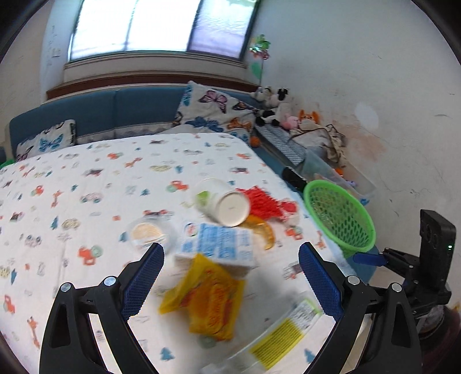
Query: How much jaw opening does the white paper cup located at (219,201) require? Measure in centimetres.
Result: 5.1 centimetres
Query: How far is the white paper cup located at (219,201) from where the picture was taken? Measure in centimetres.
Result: 24.4 centimetres
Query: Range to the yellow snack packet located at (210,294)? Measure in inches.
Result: 7.0 inches
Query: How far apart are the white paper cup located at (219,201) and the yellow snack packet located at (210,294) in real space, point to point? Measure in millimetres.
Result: 122 millimetres
